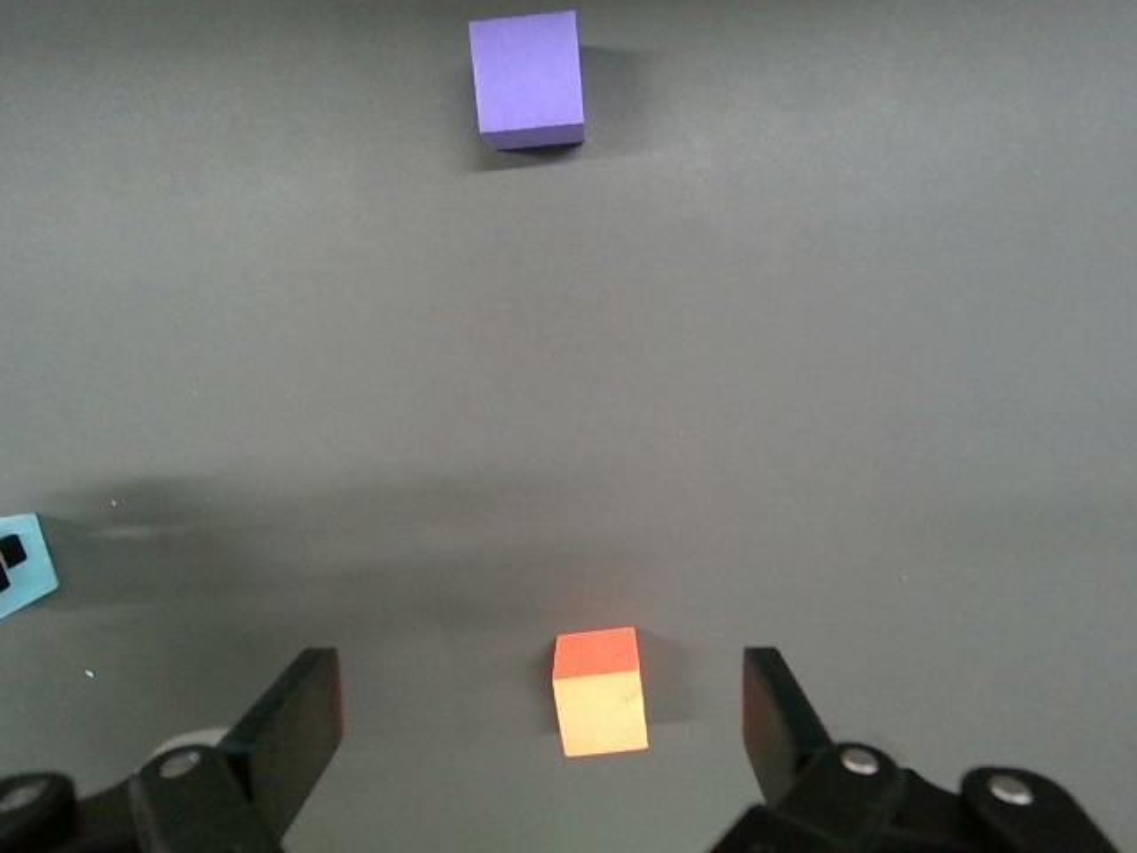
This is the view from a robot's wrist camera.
Which of the purple block at (530, 75) and the blue block at (20, 566) is the camera farther from?
(A) the blue block
(B) the purple block
Answer: A
the orange block at (596, 702), width
(A) 6.1cm
(B) 2.9cm
(C) 4.2cm
Answer: A
What is the maximum extent of the orange block at (596, 702)?
(A) 8.5cm
(B) 17.3cm
Answer: A
